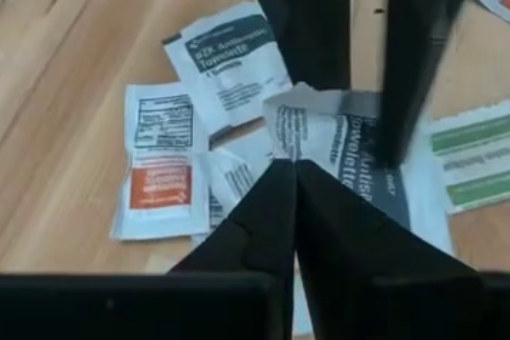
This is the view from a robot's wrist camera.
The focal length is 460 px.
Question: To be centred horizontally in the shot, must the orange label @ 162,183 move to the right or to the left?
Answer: right

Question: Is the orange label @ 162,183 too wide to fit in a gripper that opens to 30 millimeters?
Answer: No

